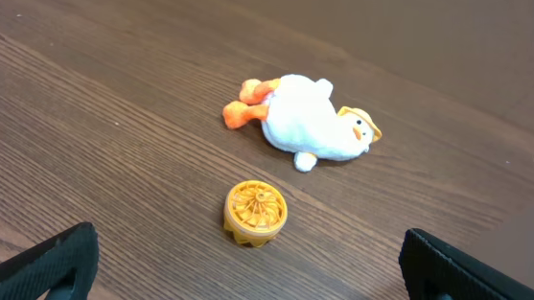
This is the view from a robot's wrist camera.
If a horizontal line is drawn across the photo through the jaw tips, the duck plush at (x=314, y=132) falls above it.
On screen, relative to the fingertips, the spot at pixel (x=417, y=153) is higher.
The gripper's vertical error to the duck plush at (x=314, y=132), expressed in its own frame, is 0.068 m down.
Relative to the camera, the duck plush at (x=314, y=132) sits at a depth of 0.310 m.
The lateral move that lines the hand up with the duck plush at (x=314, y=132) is 0.063 m to the right.
